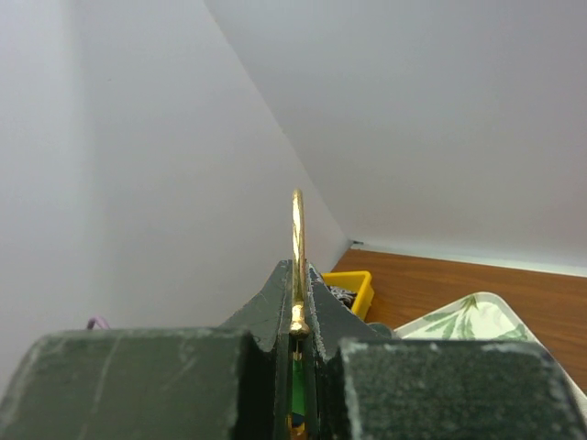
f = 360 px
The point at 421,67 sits 0.608 meters from the camera.
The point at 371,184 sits 0.890 meters from the camera.
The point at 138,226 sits 0.740 meters from the camera.
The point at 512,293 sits 0.686 meters from the camera.
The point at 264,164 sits 0.923 meters from the camera.
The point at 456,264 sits 0.819 meters from the camera.
